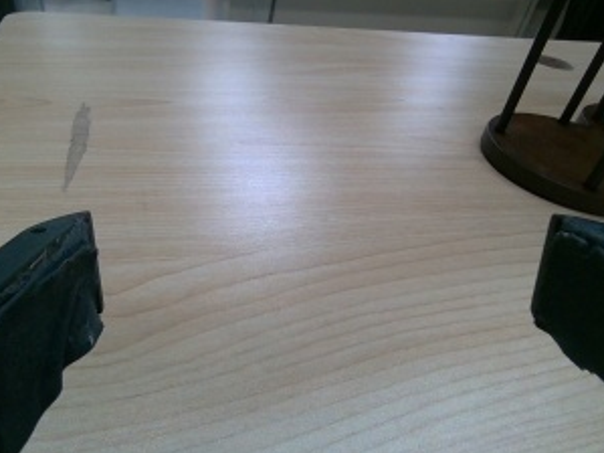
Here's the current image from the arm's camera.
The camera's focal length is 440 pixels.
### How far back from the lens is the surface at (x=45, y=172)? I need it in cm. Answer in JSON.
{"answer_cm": 20.2}

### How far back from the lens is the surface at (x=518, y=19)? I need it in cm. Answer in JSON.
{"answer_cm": 177.1}

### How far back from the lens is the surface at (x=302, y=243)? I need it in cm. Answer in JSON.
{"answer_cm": 19.4}

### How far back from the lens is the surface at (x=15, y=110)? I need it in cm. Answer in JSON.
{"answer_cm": 24.2}

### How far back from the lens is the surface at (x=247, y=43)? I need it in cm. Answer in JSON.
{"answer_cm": 39.5}

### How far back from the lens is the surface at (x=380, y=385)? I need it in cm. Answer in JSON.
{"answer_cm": 14.6}

